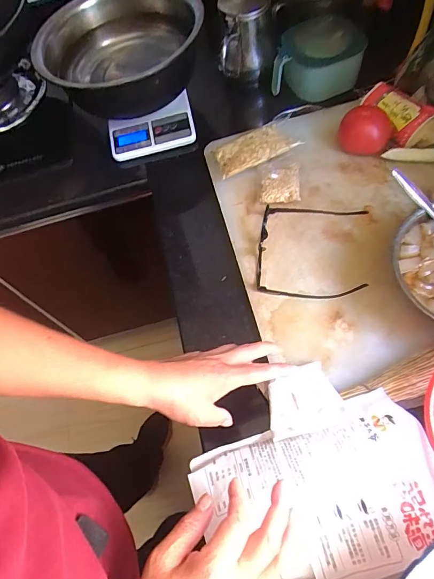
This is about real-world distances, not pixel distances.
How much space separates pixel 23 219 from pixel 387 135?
0.629 m

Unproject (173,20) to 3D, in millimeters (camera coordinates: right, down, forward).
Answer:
(-74, -465, 689)

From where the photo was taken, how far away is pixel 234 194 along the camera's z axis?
0.629m

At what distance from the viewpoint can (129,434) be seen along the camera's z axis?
135.7 cm

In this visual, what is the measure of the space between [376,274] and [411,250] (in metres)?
0.058

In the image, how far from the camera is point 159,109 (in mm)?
678

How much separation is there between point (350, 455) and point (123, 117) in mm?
621

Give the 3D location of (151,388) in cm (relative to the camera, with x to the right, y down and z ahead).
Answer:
(-6.1, 9.2, 37.0)

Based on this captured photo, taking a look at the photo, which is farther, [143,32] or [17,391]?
[143,32]

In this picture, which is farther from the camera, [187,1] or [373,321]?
[187,1]

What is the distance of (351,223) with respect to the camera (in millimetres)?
570

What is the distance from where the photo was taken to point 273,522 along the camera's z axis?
0.301m

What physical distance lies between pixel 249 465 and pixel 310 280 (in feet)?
0.848

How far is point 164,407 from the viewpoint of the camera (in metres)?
0.376

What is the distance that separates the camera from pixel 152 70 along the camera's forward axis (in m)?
0.587

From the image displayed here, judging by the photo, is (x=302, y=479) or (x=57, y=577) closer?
(x=57, y=577)

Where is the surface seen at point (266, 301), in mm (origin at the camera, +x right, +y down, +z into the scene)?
(68, 16, 542)

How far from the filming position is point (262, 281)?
54.1 cm

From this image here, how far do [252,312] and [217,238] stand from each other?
0.135 metres

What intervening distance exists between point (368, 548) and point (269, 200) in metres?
0.443

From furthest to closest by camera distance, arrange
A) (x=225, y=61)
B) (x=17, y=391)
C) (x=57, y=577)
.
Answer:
(x=225, y=61)
(x=17, y=391)
(x=57, y=577)

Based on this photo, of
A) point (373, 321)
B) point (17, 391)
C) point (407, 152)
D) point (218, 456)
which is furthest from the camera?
point (407, 152)

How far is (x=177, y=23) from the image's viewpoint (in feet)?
2.270
